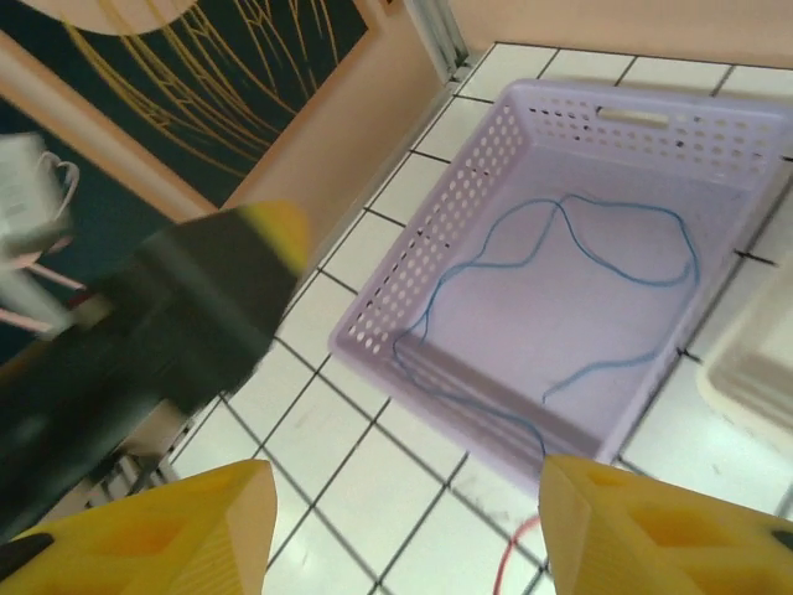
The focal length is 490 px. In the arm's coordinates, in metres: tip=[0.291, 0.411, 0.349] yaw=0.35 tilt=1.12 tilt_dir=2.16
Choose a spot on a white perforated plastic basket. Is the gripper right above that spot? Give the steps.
White perforated plastic basket: at (513, 331)
Going straight down, the gripper lands at: (614, 590)
Gap right in the image ≈ -0.037 m
Gap up in the image ≈ 0.213 m
Image right, in the arm's axes = (cos(yaw), sin(yaw)) = (cos(0.35), sin(0.35)) = (0.939, 0.343)
Image up, in the arm's axes = (-sin(yaw), cos(yaw)) = (-0.343, 0.939)
Move = gap right · image right + gap up · image up = -0.037 · (0.939, 0.343) + 0.213 · (-0.343, 0.939) = (-0.108, 0.187) m
Goal = tip + move = (0.291, 0.411) + (-0.108, 0.187) = (0.183, 0.598) m
Length of the move = √((-0.108)² + 0.187²) = 0.216 m
Lined up (within 0.02 m)? 0.216 ≥ 0.02, so no
